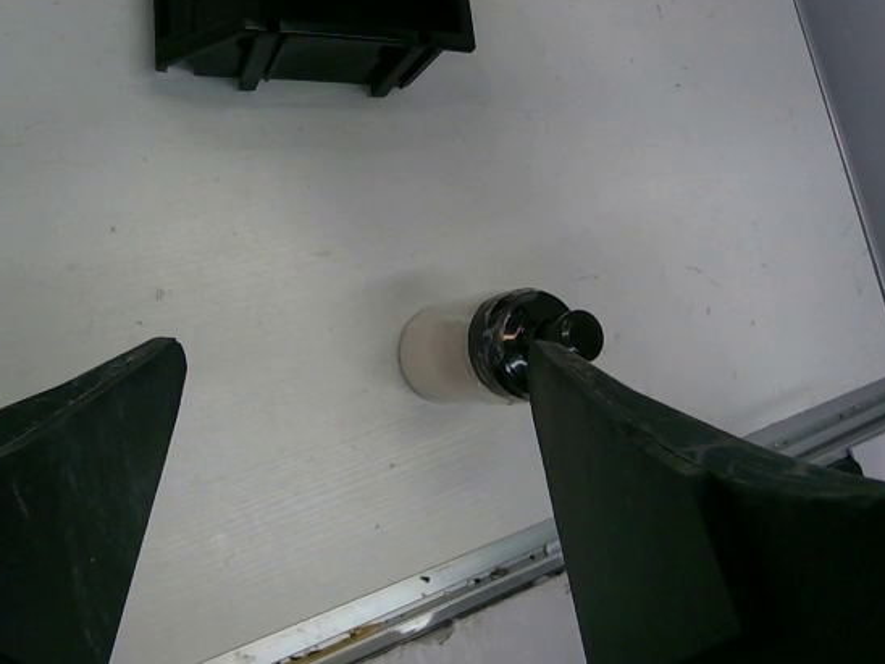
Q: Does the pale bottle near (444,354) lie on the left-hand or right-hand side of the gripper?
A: right
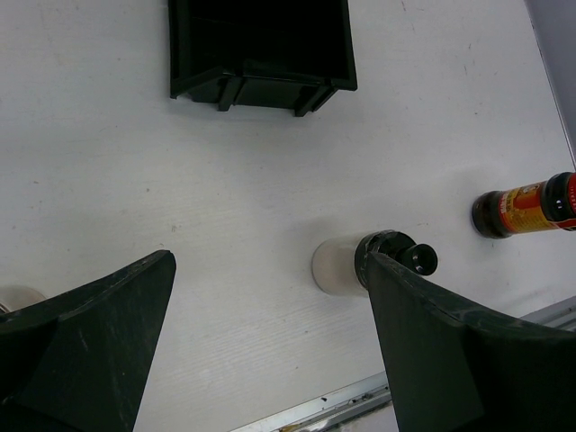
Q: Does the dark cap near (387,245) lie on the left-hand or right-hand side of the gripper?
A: right
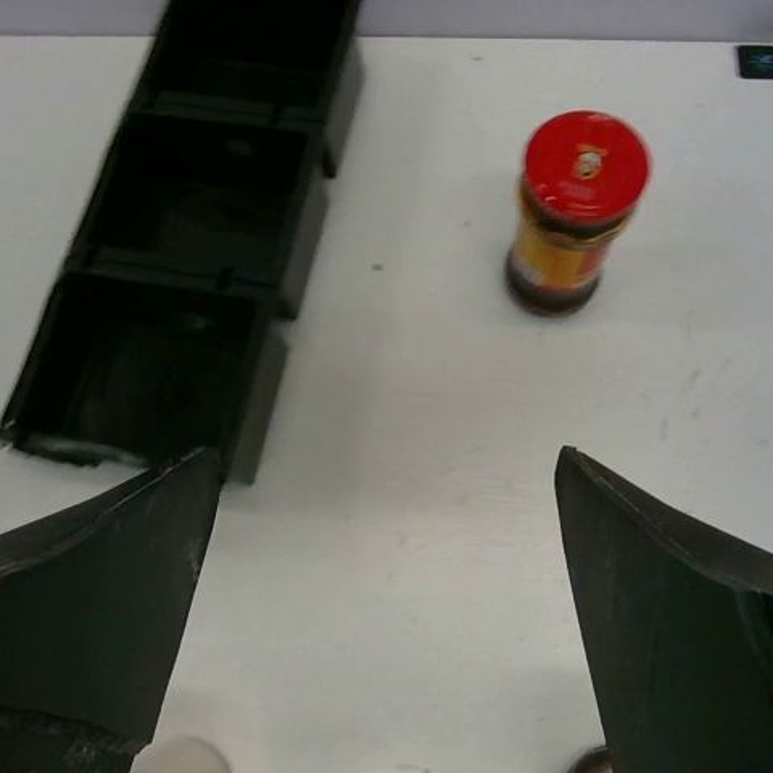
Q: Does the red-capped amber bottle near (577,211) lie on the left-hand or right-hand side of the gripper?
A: right
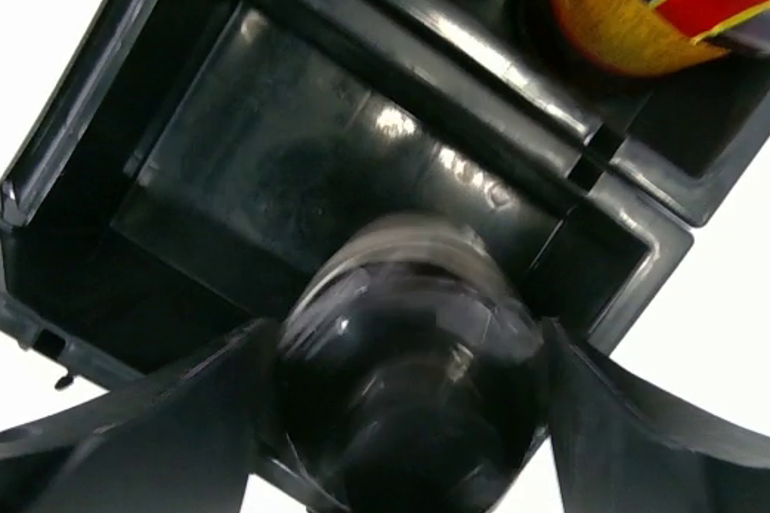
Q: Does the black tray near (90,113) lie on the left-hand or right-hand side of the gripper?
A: left
